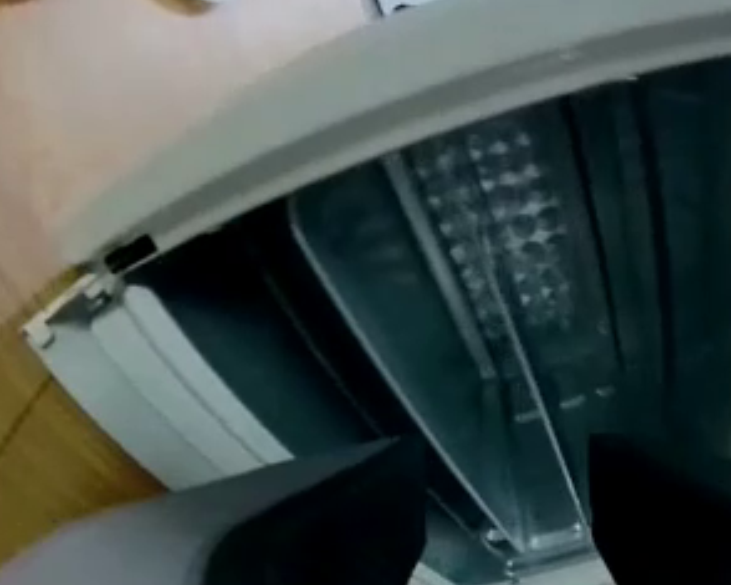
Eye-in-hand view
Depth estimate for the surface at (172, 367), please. approx. 144 millimeters
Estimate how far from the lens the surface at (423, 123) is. approx. 84 millimeters
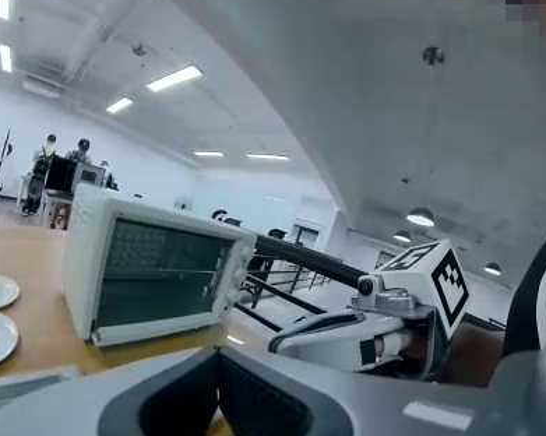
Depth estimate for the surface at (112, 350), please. approx. 253 millimeters
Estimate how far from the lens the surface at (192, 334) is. approx. 420 millimeters
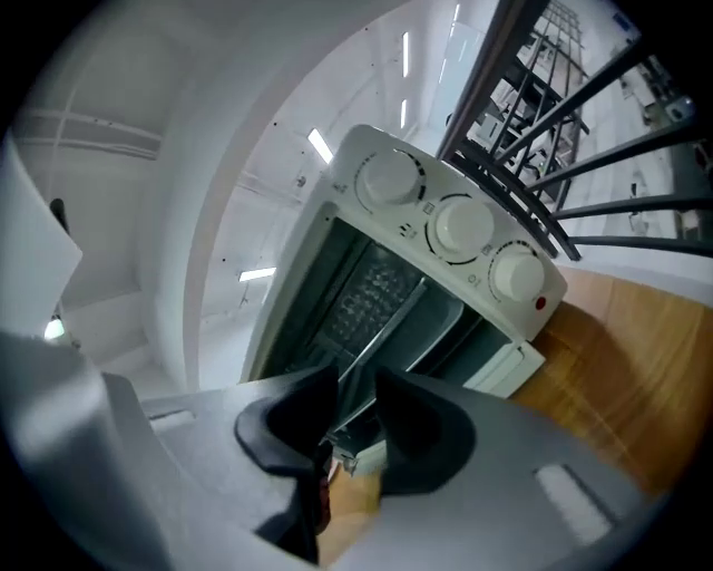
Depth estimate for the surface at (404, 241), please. approx. 122 millimeters
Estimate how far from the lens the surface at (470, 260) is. approx. 113 millimeters
